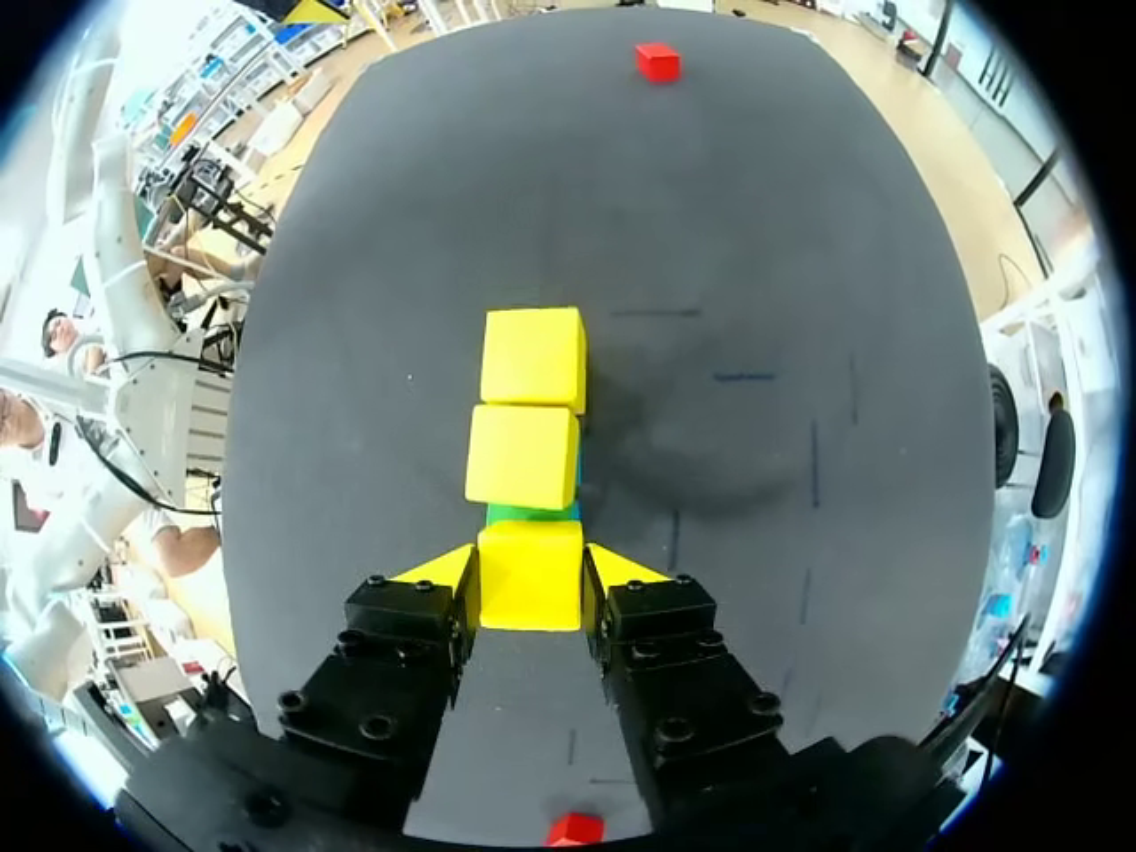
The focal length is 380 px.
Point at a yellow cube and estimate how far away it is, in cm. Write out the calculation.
Location: (535, 359)
Endpoints: (483, 361), (584, 361)
Apparent size = 584 - 483 = 101 px
Physical size ~ 3.2 cm
Depth = focal length * physical size / apparent size = 380 * 3.2 / 101 = 12.0 cm
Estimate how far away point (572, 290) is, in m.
0.210
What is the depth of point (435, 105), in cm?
27.6
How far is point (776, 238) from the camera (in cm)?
18.7
